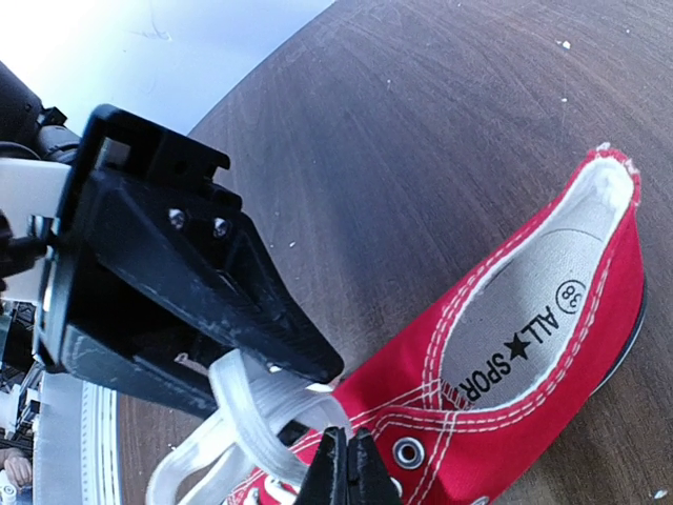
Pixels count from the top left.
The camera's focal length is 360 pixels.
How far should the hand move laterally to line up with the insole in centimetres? 6.5 centimeters right.
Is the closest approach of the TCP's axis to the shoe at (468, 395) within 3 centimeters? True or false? False.
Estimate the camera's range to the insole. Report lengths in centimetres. 12.4 centimeters.
